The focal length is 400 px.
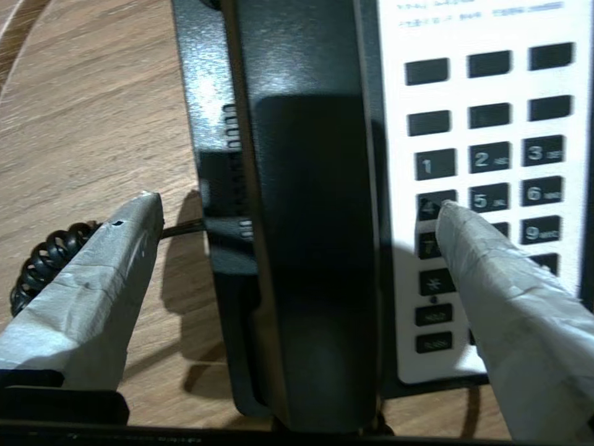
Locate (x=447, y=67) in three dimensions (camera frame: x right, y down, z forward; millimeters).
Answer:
(55, -57, 153)

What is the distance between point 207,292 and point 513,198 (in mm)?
143

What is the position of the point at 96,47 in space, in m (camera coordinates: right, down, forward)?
(-0.096, -0.085, 0.184)

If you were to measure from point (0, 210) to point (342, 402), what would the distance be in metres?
0.184

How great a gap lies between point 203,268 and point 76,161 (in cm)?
8.3

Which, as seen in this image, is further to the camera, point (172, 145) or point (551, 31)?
point (172, 145)

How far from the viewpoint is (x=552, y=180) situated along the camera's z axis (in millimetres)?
163

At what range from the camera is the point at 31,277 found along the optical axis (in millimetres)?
170

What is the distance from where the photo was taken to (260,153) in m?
0.117

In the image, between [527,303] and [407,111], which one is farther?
[407,111]

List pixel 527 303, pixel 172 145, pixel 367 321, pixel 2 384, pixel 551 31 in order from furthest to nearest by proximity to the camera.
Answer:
pixel 172 145, pixel 551 31, pixel 367 321, pixel 527 303, pixel 2 384

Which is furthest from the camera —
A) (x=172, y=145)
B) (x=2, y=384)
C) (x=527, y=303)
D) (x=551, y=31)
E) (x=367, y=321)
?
(x=172, y=145)

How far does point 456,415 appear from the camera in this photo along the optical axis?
0.733 feet

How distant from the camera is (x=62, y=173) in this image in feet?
0.621

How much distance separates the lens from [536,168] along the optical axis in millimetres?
162

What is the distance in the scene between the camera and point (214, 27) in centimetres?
14.1

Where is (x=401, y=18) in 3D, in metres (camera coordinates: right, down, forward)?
(0.037, -0.073, 0.147)

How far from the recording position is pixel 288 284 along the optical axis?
0.122 metres

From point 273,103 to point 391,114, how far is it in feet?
0.190

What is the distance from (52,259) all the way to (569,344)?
0.613 ft

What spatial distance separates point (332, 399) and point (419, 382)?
0.062 m

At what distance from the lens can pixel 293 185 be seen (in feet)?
0.389

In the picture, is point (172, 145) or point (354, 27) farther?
point (172, 145)
